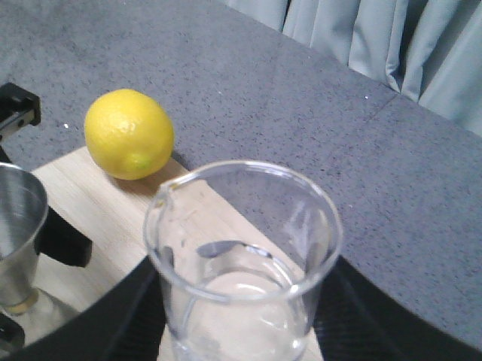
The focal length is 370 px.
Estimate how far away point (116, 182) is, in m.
0.299
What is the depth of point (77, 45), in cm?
45.9
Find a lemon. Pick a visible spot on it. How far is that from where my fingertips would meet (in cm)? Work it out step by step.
Where the fingertips would meet: pixel (245, 272), depth ~ 11.7 cm
Lemon: pixel (128, 128), depth ~ 25.8 cm
Forward = object depth - fingertip depth = 25.8 - 11.7 = 14.1 cm
Right of the fingertips ~ -8.1 cm
Down from the fingertips ~ -6.3 cm
Distance = sqrt(forward**2 + right**2 + down**2) = sqrt(14.1**2 + (-8.1)**2 + (-6.3)**2) = 17.4 cm
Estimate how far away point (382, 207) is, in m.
0.355
